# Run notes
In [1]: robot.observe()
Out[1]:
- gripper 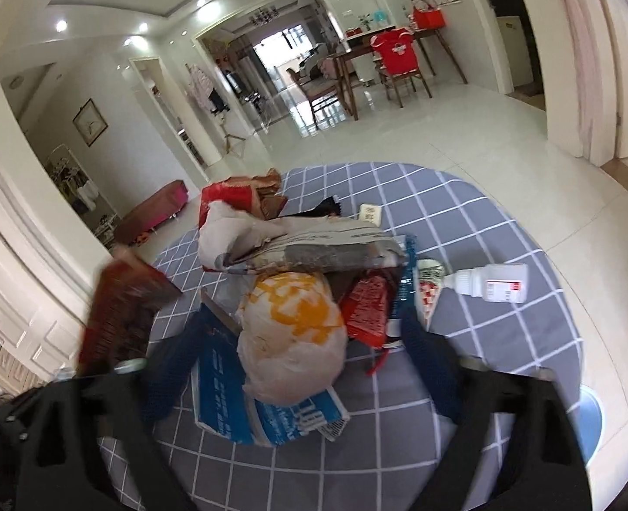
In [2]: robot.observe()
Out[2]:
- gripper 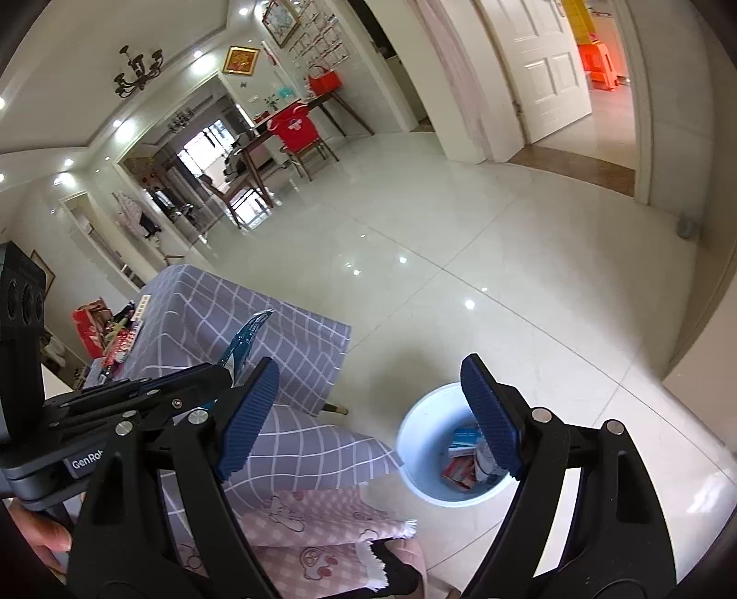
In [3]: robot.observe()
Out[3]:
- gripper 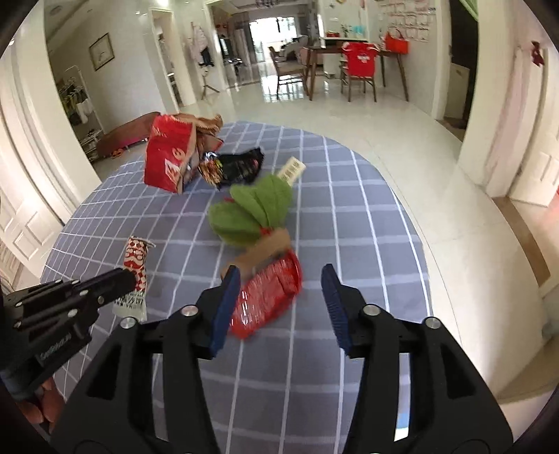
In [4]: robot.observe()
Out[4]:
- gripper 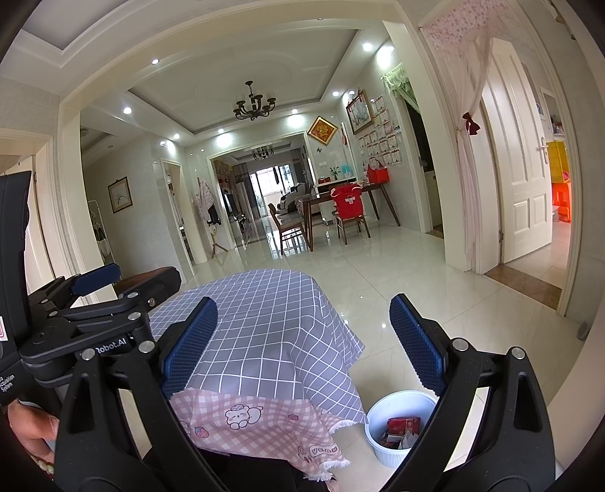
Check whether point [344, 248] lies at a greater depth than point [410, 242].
Yes
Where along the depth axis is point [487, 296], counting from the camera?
Roughly 1.19 m
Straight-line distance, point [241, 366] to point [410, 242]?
Roughly 2.70 m
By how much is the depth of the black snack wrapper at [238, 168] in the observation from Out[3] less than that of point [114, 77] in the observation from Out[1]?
1.64 m
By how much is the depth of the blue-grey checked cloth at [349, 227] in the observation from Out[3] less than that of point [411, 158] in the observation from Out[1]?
1.43 m
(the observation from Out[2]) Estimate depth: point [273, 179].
Roughly 3.85 m
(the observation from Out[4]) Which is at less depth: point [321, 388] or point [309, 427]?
Point [309, 427]
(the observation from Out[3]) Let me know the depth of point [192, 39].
Roughly 2.70 m
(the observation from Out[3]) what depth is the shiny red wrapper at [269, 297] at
Roughly 0.14 m
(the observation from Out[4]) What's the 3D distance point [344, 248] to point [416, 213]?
Roughly 1.09 m
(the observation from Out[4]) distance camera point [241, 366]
Roughly 0.35 m
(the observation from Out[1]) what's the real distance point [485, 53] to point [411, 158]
Roughly 1.56 m
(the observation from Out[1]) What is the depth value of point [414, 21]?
Roughly 1.97 m
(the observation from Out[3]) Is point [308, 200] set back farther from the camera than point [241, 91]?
No
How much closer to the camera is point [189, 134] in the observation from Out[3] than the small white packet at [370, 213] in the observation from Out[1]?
0.08 m
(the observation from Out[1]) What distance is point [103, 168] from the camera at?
Roughly 2.53 m
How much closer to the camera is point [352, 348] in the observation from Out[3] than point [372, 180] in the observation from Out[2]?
1.95 m
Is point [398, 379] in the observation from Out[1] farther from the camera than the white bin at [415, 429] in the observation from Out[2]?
No
